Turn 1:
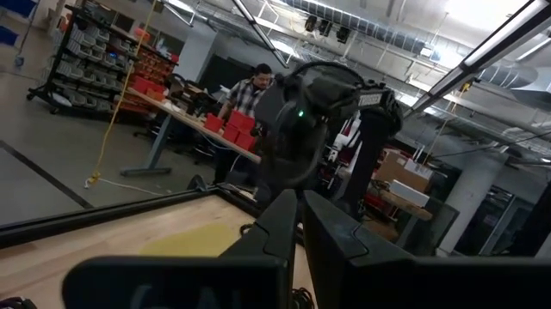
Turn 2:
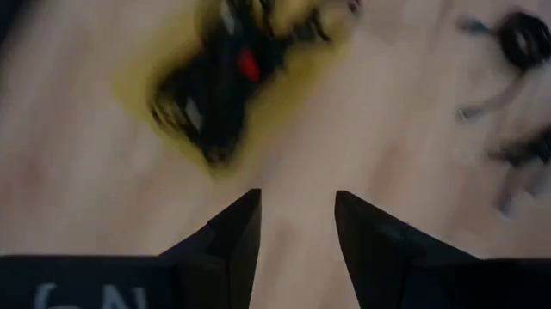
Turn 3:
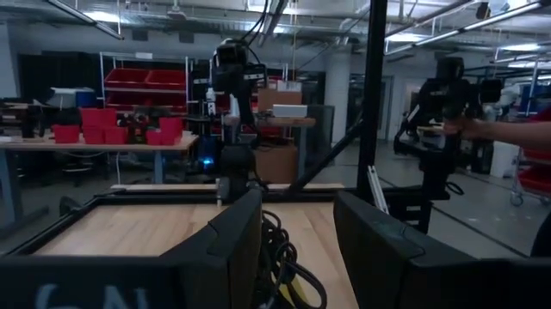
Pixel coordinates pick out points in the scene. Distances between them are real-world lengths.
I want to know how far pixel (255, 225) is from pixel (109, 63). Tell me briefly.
Going straight from pixel (255, 225) to pixel (109, 63) covers 5.97 m.
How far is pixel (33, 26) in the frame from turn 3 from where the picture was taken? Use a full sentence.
Looking through the camera, pixel (33, 26) in the frame from turn 3 is about 4.85 m away.
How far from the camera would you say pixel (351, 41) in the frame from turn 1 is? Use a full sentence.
Pixel (351, 41) in the frame from turn 1 has a depth from the camera of 3.86 m.
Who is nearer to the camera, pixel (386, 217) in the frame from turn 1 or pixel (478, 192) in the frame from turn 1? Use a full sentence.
Of pixel (386, 217) in the frame from turn 1 and pixel (478, 192) in the frame from turn 1, nearest the camera position is pixel (386, 217) in the frame from turn 1.
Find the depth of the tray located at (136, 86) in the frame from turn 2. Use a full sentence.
The tray located at (136, 86) in the frame from turn 2 lies at roughly 0.27 m from the camera.
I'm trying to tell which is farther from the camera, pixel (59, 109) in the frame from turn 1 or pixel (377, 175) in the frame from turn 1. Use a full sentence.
Comparing how far pixel (59, 109) in the frame from turn 1 and pixel (377, 175) in the frame from turn 1 are from the camera, the farther is pixel (59, 109) in the frame from turn 1.
